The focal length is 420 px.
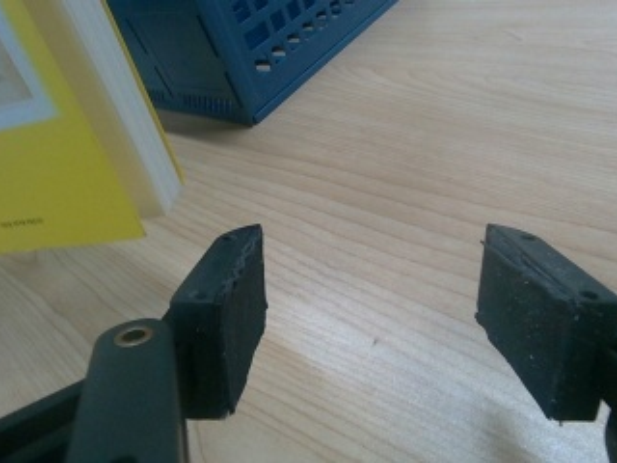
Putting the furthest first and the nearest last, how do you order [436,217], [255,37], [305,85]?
[305,85] > [255,37] > [436,217]

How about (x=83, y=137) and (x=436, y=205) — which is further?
(x=436, y=205)

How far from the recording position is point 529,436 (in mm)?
117

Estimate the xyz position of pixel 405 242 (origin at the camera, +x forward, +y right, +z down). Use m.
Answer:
(0.180, 0.043, 0.005)

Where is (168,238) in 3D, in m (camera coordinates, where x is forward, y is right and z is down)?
(0.235, -0.076, 0.004)

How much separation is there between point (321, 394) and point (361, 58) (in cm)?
25.6

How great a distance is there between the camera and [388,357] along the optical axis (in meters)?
0.15

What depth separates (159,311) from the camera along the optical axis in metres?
0.20

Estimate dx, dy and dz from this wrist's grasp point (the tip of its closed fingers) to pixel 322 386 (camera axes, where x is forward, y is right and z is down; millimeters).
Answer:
(37, -11, 49)

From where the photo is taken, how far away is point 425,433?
127 millimetres

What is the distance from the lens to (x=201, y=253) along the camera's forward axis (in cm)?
21.8

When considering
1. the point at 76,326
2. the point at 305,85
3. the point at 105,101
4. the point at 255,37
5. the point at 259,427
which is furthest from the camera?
the point at 305,85

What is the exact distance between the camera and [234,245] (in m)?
0.09

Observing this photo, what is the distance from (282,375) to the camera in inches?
6.20

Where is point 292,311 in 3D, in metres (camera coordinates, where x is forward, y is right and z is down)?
(0.176, -0.006, 0.033)

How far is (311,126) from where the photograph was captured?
0.886 feet

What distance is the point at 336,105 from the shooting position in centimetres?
27.8

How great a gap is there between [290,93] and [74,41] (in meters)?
0.21

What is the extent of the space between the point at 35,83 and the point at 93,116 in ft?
0.05

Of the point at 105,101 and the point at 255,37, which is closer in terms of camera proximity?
the point at 105,101

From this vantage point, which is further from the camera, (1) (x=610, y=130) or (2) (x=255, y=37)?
(2) (x=255, y=37)

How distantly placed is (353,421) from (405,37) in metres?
0.29

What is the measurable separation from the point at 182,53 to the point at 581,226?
257mm

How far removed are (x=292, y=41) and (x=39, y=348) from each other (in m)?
0.25

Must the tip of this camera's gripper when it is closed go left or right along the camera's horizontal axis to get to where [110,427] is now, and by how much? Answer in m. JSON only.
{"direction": "left", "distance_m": 0.039}

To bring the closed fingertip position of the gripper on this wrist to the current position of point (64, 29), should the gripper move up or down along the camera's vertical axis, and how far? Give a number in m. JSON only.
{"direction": "up", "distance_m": 0.059}

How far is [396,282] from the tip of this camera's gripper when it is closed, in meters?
0.06
